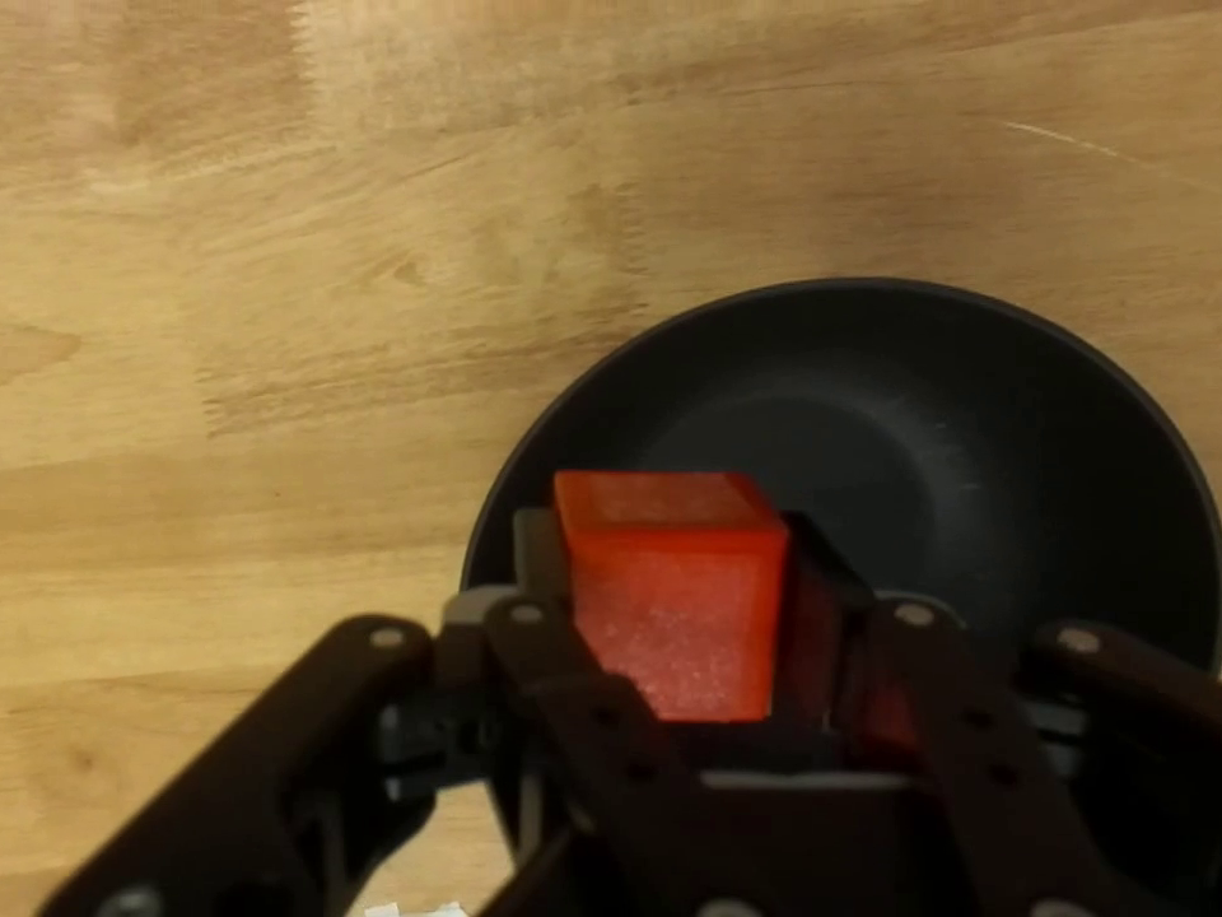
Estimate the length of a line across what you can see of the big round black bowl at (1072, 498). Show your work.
True span ≈ 13.8 cm
Edge pixels: (539, 417), (1209, 492)
Span in pixels = sqrt((1209 - 539)^2 + (492 - 417)^2) = 674 px
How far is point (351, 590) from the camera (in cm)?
30.0
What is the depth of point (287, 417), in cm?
28.4
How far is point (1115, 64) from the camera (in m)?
0.230
